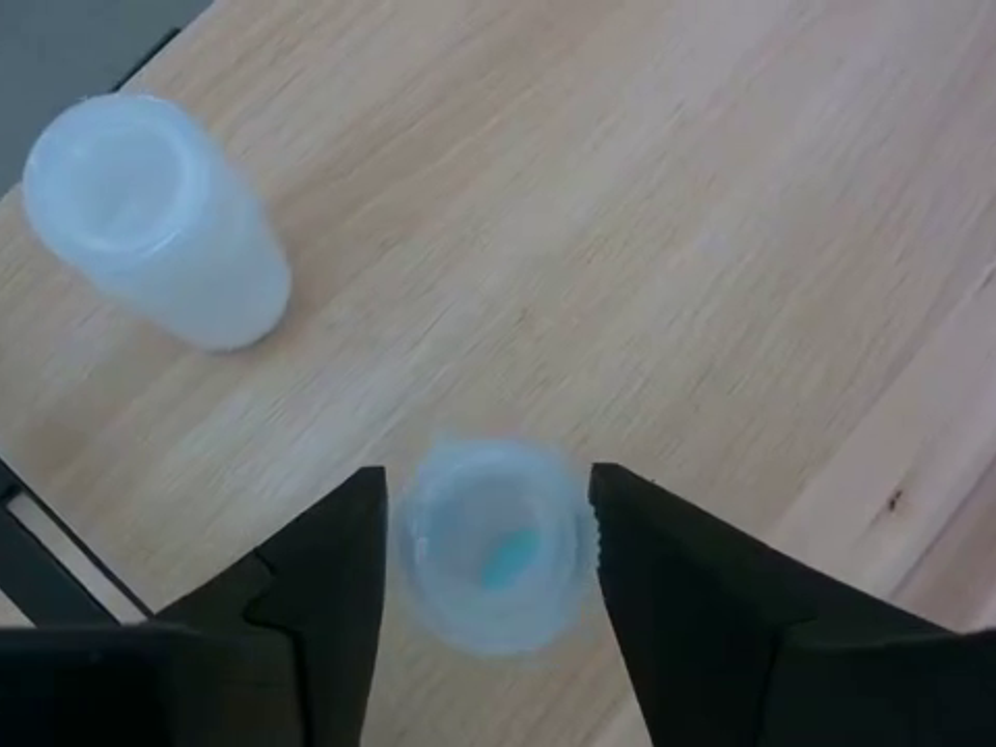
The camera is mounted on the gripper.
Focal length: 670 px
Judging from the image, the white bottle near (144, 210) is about 6.0cm long.
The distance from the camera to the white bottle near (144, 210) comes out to 10.5cm.
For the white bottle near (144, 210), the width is 3.0cm.
